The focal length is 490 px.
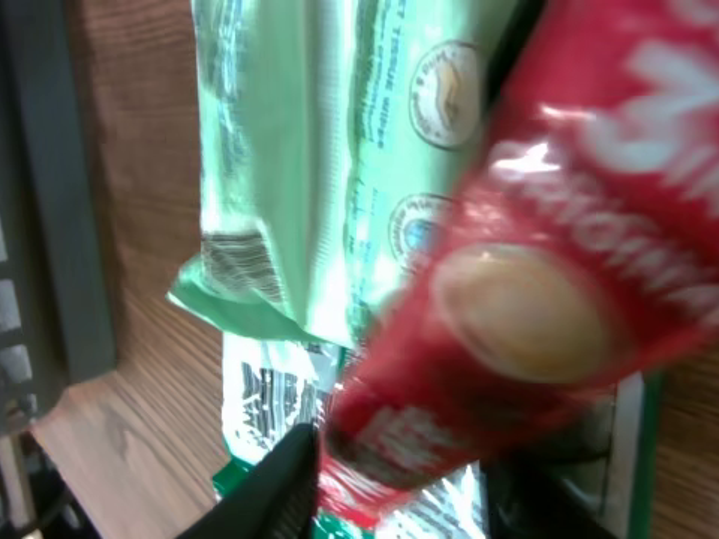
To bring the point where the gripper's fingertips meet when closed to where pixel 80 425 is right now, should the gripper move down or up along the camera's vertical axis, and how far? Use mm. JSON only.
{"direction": "down", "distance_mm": 102}

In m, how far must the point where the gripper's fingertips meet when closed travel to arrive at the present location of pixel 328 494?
0.020

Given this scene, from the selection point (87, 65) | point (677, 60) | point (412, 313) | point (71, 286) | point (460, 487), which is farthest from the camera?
point (71, 286)

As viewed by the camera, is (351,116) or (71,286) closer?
(351,116)

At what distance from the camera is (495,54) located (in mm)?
59

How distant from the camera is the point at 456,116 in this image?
2.43 inches

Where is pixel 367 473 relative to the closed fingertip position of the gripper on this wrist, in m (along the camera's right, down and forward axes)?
(-0.006, 0.003, -0.004)

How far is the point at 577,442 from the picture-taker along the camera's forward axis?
78mm

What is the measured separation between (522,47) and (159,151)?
0.631ft

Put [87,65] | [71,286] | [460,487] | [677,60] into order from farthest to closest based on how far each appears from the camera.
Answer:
[71,286]
[87,65]
[460,487]
[677,60]

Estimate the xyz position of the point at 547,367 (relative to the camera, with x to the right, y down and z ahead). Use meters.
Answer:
(0.025, 0.013, 0.063)

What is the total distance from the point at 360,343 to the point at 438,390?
2.2 cm

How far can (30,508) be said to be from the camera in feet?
5.332

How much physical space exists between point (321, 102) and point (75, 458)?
0.532m

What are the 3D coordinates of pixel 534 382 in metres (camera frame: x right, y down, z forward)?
(0.024, 0.016, 0.065)

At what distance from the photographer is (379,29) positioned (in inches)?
2.51

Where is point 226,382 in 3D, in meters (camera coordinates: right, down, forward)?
(-0.044, 0.038, 0.166)

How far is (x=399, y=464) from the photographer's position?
8.5cm

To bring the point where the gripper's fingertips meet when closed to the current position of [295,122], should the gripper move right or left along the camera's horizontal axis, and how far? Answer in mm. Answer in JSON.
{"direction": "left", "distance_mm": 18}

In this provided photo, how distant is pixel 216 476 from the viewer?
0.186m

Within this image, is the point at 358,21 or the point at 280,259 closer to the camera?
the point at 358,21

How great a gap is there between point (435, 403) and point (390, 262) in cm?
2.3

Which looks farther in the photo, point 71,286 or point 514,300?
point 71,286

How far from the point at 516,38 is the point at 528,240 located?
25 millimetres

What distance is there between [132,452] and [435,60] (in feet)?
1.177

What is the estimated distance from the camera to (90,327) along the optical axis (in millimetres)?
299

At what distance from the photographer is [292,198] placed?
3.25 inches
